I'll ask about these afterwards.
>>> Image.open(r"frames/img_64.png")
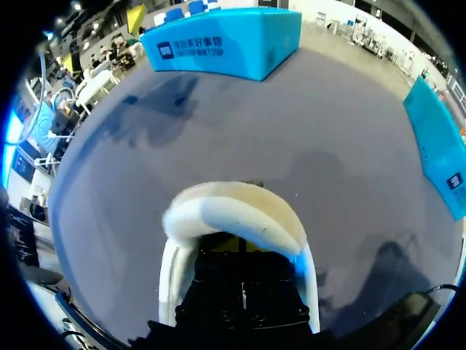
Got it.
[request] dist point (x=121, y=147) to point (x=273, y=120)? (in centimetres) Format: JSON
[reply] {"result_cm": 26.9}
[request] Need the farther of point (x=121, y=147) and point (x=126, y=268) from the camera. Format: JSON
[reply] {"result": "point (x=121, y=147)"}
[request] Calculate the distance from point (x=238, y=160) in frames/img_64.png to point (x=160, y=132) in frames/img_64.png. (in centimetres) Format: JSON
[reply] {"result_cm": 14.1}
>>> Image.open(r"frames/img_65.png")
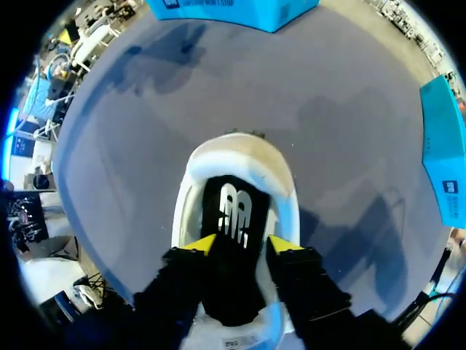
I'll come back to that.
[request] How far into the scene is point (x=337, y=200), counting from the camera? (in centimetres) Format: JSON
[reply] {"result_cm": 16.8}
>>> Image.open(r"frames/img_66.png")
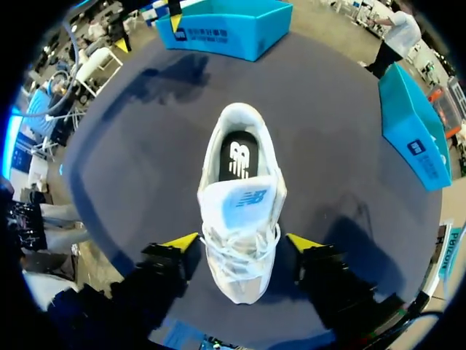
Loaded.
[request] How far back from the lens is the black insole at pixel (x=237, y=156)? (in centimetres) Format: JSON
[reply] {"result_cm": 22.6}
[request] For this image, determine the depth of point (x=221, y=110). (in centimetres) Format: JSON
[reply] {"result_cm": 29.4}
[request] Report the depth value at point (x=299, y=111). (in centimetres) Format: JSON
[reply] {"result_cm": 29.1}
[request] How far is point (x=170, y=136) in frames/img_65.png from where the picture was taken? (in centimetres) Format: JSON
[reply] {"result_cm": 18.3}
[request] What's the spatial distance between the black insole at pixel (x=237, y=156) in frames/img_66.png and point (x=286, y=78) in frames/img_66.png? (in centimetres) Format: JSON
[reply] {"result_cm": 26.2}
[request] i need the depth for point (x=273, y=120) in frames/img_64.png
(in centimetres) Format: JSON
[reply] {"result_cm": 20.4}
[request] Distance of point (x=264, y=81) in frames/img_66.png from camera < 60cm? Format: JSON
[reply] {"result": true}
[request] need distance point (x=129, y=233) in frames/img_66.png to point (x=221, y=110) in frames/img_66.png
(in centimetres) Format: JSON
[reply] {"result_cm": 33.0}
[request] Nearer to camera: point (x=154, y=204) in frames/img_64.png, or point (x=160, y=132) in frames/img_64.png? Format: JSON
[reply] {"result": "point (x=154, y=204) in frames/img_64.png"}
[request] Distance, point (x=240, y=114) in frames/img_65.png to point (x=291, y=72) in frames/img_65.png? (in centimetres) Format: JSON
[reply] {"result_cm": 10.4}
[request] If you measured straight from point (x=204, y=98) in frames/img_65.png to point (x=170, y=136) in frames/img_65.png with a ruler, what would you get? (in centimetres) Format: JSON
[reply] {"result_cm": 6.8}
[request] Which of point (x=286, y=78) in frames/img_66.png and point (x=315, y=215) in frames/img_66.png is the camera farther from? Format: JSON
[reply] {"result": "point (x=286, y=78) in frames/img_66.png"}
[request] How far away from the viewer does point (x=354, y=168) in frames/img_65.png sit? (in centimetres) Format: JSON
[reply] {"result_cm": 16.7}
